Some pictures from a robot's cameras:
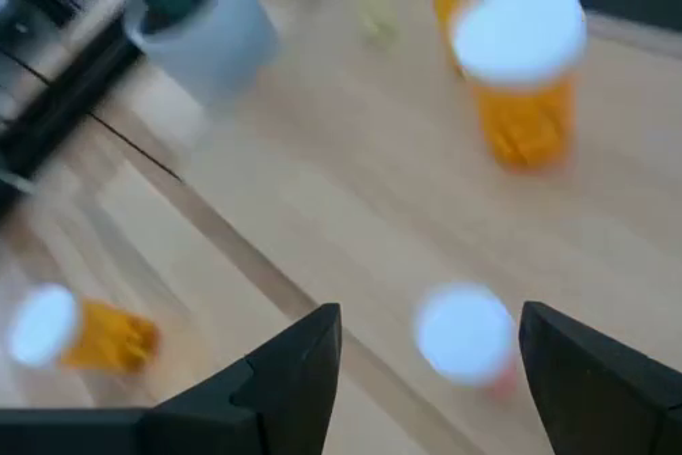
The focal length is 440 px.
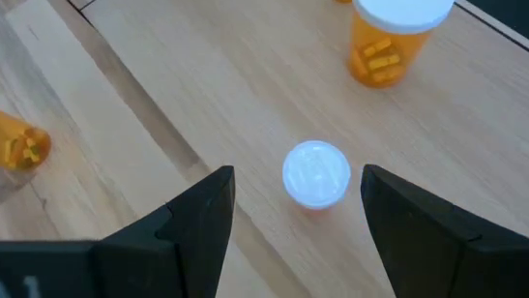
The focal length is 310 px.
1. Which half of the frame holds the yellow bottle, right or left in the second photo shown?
left
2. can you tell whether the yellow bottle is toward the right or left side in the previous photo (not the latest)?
right
